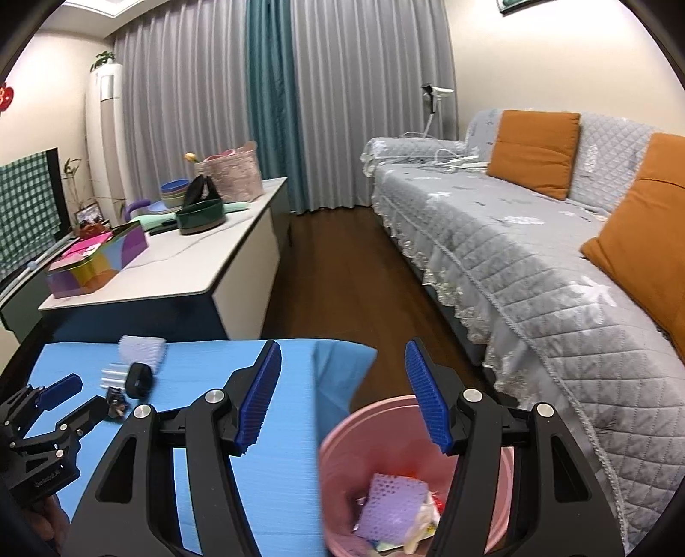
Roughly how far is the point at (301,288) from the point at (442,301) in the actual scene?

About 0.617 m.

Which one's further back, the point at (315,419) or the point at (304,98)?

The point at (304,98).

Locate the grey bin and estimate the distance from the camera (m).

Not in the image.

Let me know whether the pink bin near (343,471) is farther from the camera than 0.2 m. Write 1 for yes and 0 for no.

1

